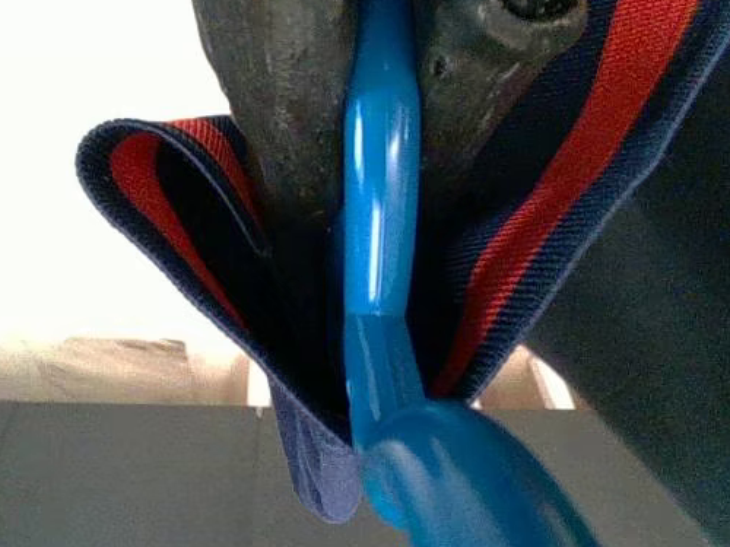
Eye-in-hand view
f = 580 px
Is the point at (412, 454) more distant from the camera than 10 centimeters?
Nope
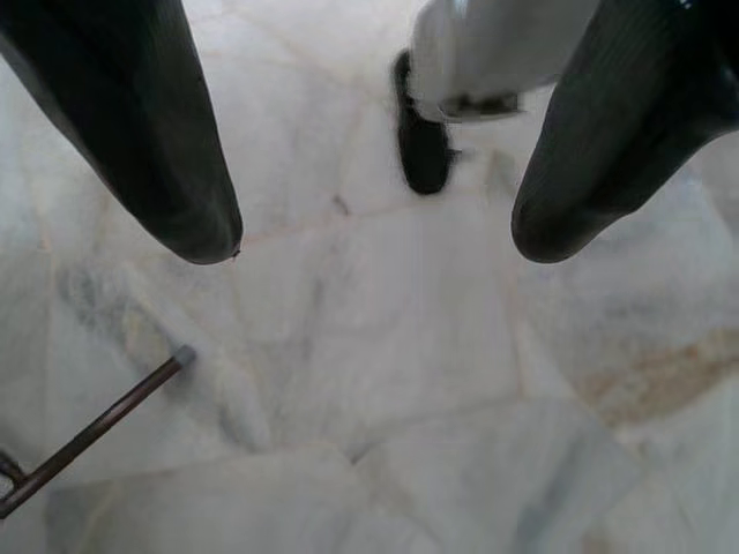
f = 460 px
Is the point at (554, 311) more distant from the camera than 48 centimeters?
Yep
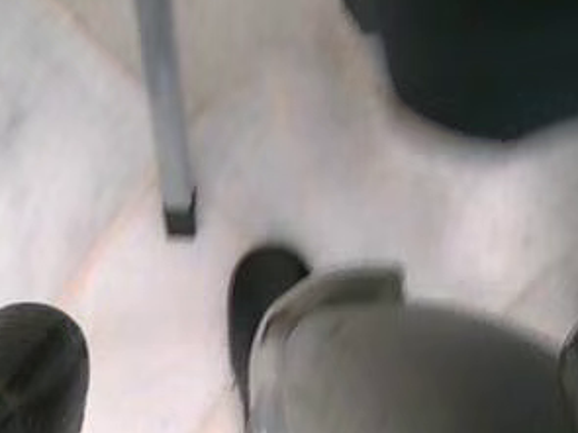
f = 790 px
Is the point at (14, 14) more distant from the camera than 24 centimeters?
Yep
